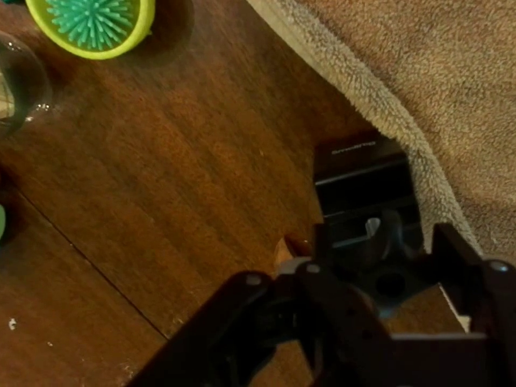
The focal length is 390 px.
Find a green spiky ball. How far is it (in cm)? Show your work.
Location: (93, 22)
Edges: (56, 25), (133, 25)
Apparent span = 133 - 56 = 77 px
Real span: about 3.7 cm
Distance = focal length * real span / apparent span = 390 * 3.7 / 77 = 18.7 cm
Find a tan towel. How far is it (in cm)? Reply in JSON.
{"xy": [504, 84], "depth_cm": 22.7}
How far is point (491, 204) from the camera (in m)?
0.26
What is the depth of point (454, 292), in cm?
14.4
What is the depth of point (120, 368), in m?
0.32
